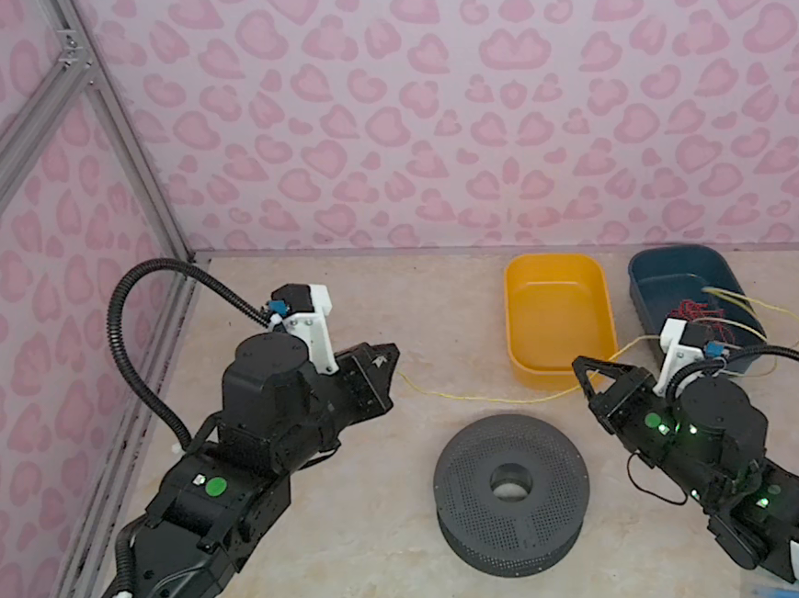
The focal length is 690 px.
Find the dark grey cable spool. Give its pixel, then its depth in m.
(497, 535), 0.834 m
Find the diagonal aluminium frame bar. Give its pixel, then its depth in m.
(70, 68), 0.914 m
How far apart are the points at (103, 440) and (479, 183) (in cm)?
71.0
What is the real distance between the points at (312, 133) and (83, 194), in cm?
33.9
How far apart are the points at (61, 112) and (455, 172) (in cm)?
55.9
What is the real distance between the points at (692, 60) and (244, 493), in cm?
85.1
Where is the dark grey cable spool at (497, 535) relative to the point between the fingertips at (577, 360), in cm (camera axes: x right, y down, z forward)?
-8.8, 21.8, 6.4
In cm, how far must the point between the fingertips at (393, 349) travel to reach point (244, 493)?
25.8
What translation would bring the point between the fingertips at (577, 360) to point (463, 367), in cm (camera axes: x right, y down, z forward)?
-13.3, 3.4, 30.8
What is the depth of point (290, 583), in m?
0.87
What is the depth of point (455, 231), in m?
1.23
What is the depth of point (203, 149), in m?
1.09
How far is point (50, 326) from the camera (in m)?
0.91
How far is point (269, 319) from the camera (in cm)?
61.3
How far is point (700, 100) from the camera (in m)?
1.04
